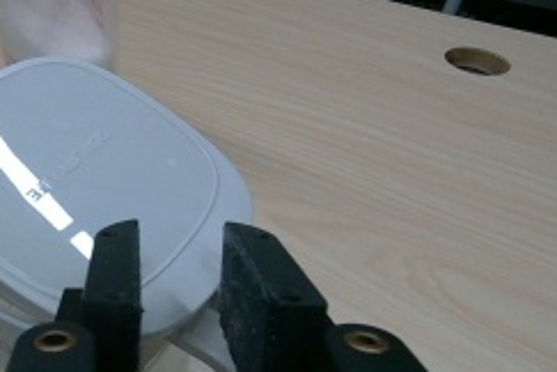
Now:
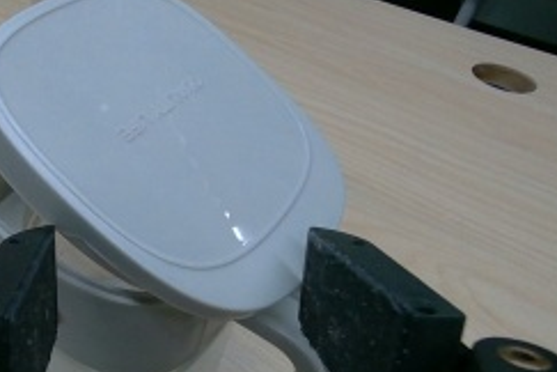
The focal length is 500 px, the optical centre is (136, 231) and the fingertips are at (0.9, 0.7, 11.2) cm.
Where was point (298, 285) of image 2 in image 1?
[213, 294]
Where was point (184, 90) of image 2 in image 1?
[91, 146]
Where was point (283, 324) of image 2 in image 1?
[205, 342]
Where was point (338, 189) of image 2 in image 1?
[246, 205]
